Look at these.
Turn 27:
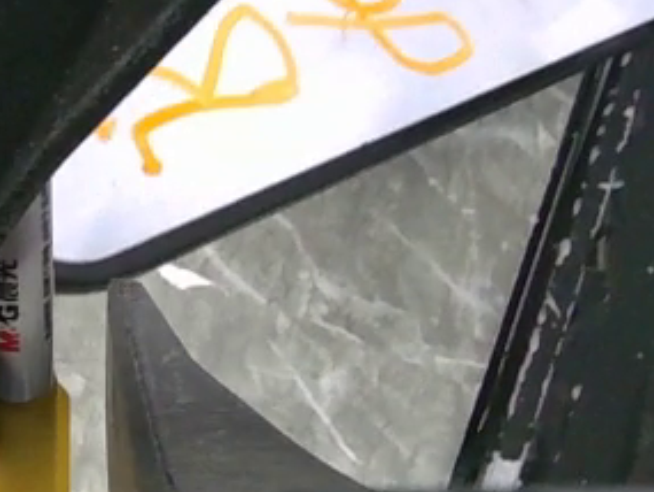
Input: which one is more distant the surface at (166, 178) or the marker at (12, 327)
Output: the surface at (166, 178)
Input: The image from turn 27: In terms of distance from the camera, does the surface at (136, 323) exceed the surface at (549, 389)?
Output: no
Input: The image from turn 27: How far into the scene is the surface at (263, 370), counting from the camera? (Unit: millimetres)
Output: ~370 mm
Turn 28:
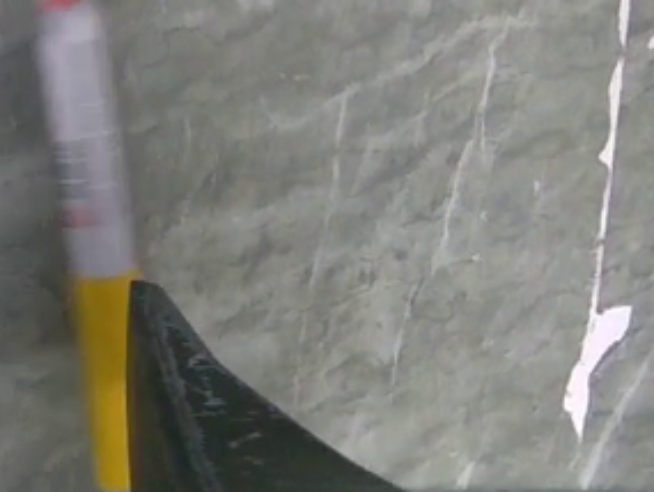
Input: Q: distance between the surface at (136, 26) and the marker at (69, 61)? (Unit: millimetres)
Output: ~14 mm
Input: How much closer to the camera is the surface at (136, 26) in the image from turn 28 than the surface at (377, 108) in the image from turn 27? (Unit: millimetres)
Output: 104 mm
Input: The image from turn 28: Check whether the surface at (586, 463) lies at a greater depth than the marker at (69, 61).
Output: yes
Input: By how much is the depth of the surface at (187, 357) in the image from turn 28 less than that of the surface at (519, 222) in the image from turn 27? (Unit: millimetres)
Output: 290 mm
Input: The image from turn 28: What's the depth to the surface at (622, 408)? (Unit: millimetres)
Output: ~257 mm
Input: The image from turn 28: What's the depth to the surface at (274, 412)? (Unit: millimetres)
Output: ~95 mm
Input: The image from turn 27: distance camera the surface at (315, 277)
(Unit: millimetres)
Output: ~381 mm
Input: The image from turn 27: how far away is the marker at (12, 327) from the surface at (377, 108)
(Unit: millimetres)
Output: ~164 mm
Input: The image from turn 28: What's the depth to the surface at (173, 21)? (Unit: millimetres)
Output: ~170 mm
